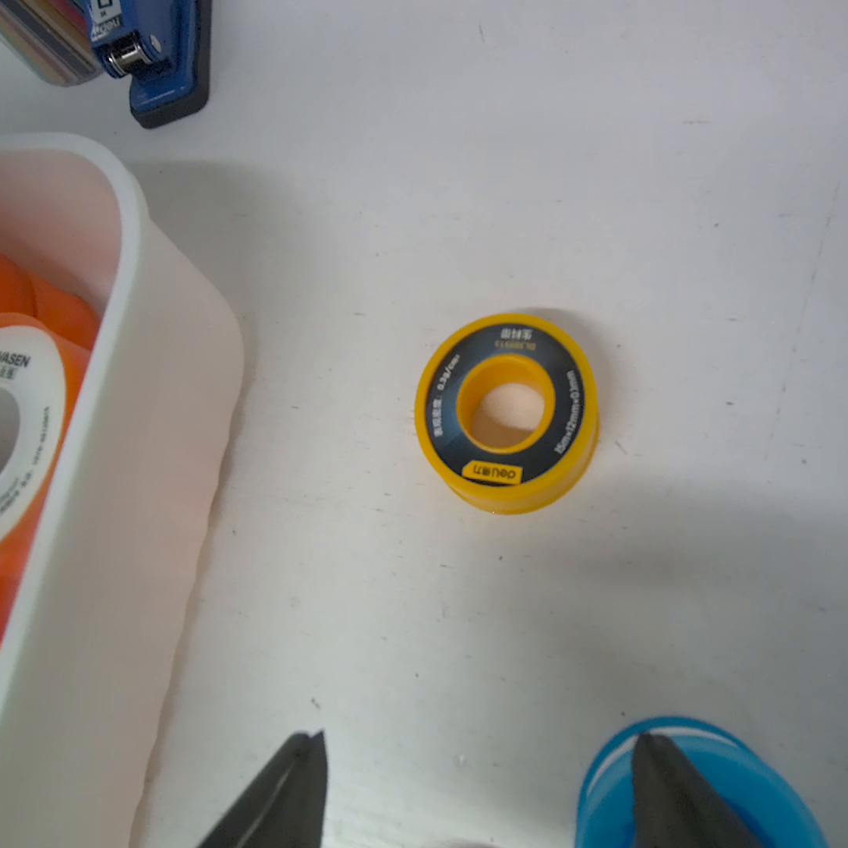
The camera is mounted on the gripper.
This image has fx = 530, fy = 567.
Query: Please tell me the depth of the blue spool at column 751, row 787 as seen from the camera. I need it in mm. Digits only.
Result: 116
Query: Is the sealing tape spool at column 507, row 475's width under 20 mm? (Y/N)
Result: N
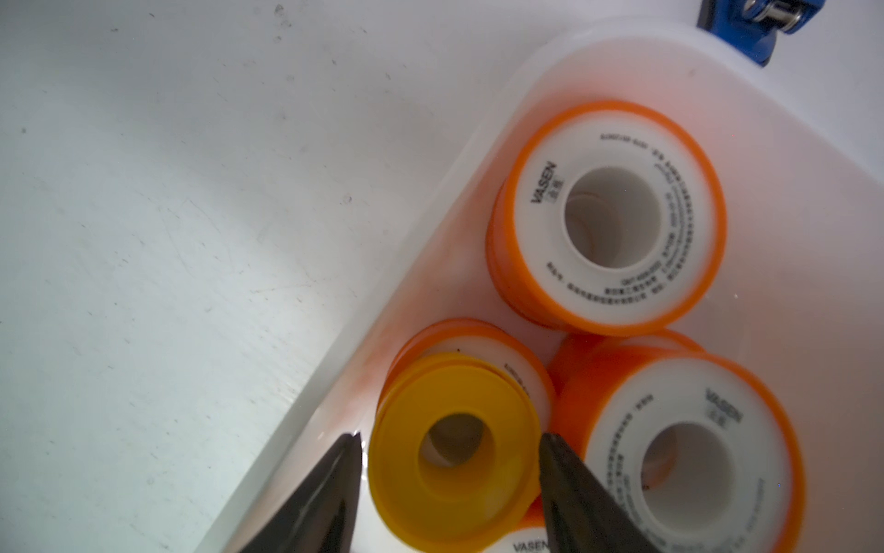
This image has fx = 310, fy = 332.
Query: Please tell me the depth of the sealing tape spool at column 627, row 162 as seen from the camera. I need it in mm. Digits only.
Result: 100
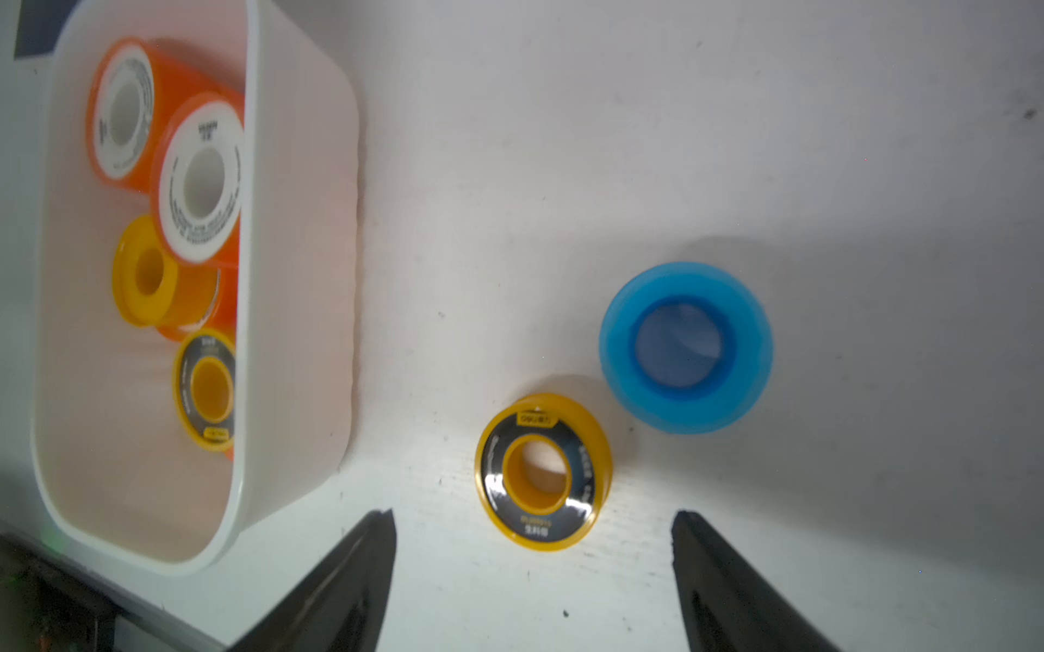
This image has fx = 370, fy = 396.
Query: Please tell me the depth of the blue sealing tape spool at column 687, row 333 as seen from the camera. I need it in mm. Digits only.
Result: 143
